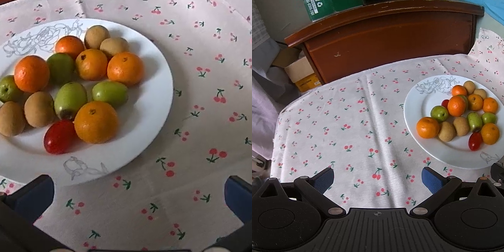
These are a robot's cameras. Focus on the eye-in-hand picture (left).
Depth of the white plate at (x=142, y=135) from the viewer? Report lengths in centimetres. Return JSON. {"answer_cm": 20.7}
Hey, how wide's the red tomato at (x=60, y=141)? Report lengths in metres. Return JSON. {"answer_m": 0.027}
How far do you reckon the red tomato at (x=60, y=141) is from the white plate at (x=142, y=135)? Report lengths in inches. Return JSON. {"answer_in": 2.5}
